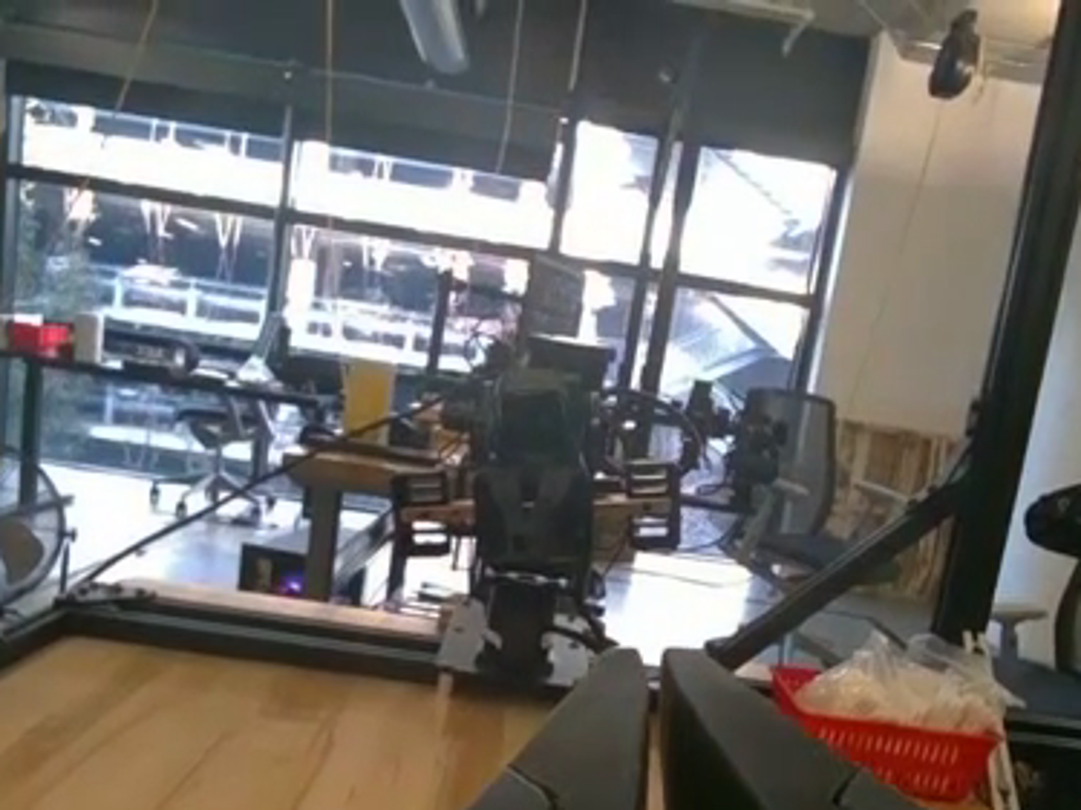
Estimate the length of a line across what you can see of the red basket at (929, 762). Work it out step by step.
Actual span ≈ 15.6 cm
Edge pixels: (776, 701), (982, 776)
Apparent span = sqrt((982 - 776)^2 + (776 - 701)^2) = 219 px
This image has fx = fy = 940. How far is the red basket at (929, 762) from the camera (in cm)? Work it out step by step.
Depth = focal length * actual span / apparent span = 940 * 15.6 / 219 = 67.0 cm
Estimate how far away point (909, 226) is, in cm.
425.3
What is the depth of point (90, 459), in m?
4.329
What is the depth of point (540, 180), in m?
4.362
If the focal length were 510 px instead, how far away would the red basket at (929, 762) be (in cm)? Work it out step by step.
Depth = focal length * actual span / apparent span = 510 * 15.6 / 219 = 36.3 cm
